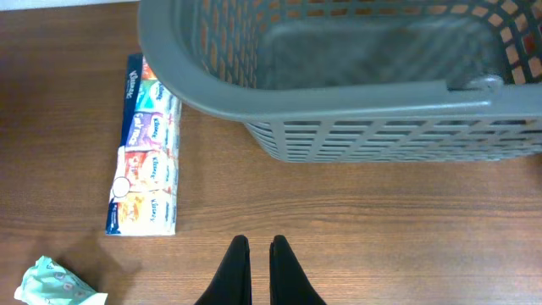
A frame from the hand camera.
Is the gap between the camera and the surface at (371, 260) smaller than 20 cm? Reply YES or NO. NO
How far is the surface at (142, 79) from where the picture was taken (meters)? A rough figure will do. 0.39 m
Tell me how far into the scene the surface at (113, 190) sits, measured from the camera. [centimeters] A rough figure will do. 35 cm
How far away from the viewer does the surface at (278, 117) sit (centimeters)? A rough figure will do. 13 cm
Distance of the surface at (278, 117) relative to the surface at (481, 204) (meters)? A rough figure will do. 0.39 m
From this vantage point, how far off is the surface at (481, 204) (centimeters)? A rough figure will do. 38 cm
